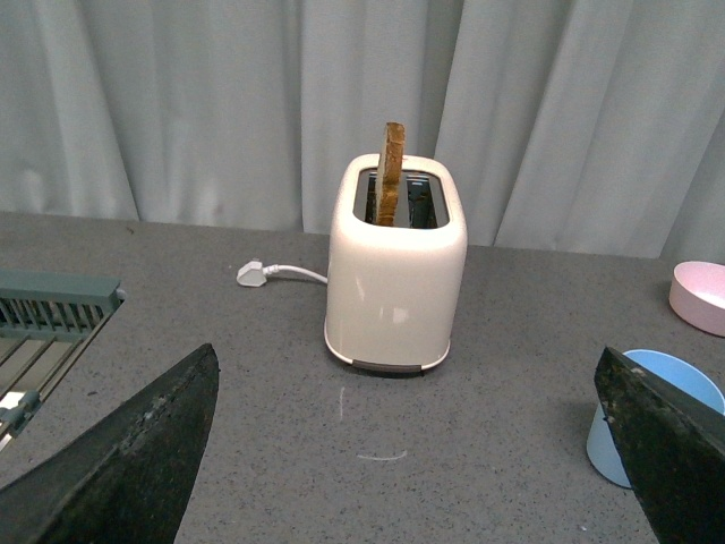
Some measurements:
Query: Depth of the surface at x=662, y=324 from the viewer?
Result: It's roughly 22.6 in from the lens.
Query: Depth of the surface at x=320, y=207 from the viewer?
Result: It's roughly 27.5 in from the lens.
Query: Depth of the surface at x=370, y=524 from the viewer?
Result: It's roughly 13.6 in from the lens.
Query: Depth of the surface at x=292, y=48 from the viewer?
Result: It's roughly 23.1 in from the lens.
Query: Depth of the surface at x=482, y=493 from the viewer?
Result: It's roughly 14.6 in from the lens.
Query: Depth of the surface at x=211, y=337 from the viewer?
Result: It's roughly 20.2 in from the lens.
